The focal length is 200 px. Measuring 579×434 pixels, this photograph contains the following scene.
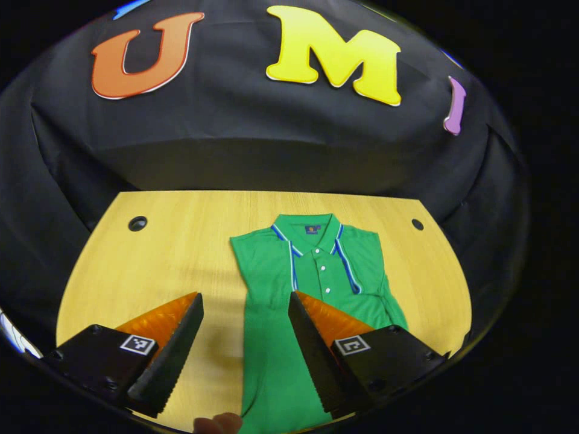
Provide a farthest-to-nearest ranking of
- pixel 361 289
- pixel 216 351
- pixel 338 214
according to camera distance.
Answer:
pixel 338 214, pixel 361 289, pixel 216 351

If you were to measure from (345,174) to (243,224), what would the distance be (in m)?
0.325

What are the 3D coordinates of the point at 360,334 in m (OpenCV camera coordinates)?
(0.043, 0.071, 0.082)

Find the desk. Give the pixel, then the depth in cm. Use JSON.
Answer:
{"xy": [155, 259], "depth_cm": 30.9}

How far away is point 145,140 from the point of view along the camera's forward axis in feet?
1.028

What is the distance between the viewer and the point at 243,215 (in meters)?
0.455

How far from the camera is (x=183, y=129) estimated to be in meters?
0.328

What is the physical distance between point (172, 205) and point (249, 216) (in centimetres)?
20.9

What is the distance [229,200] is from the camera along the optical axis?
489mm

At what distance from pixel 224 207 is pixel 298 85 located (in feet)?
1.228

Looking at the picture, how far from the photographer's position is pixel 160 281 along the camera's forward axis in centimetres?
27.7

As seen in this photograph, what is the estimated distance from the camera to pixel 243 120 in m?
0.355

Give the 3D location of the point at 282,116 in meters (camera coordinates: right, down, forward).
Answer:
(-0.004, -0.250, 0.369)

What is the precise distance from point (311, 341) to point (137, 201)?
568mm

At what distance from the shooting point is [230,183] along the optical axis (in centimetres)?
49.3

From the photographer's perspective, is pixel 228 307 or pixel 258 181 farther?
pixel 258 181

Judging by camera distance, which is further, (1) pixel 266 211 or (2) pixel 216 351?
(1) pixel 266 211

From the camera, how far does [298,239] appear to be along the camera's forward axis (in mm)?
417
